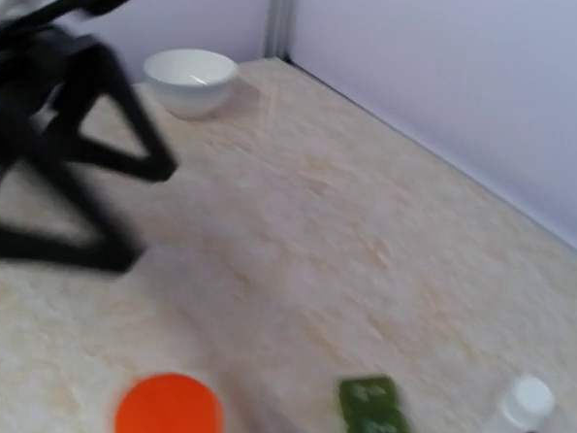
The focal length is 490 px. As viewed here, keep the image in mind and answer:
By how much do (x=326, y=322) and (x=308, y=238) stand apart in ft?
0.34

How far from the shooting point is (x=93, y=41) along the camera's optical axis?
0.796 ft

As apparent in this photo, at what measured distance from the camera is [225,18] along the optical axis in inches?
31.71

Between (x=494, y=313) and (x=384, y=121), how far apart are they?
15.37 inches

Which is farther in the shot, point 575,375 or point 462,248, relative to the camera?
point 462,248

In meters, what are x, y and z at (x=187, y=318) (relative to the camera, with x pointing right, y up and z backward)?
(-0.081, -0.083, -0.391)

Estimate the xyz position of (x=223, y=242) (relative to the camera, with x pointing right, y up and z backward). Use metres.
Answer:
(-0.062, -0.024, -0.467)

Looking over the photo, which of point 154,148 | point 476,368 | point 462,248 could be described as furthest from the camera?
point 462,248

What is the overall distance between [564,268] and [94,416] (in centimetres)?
48.2

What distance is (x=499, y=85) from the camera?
57.9cm

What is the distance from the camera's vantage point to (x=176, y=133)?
23.97 inches

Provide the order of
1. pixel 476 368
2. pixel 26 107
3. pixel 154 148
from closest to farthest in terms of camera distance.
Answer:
pixel 26 107 < pixel 154 148 < pixel 476 368

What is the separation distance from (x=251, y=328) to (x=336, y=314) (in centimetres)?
7.5

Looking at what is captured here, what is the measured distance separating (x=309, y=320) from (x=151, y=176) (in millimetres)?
199

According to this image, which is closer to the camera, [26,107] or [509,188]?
[26,107]

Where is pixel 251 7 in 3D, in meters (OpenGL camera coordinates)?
(-0.065, 0.365, -0.825)

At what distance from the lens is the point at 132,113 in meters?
0.25

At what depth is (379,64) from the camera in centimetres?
72.5

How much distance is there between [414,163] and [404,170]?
0.03 metres

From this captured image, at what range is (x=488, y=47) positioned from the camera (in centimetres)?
57.5

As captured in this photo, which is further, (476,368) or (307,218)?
(307,218)

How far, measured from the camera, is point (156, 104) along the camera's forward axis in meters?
0.66

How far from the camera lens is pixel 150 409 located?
0.22 metres
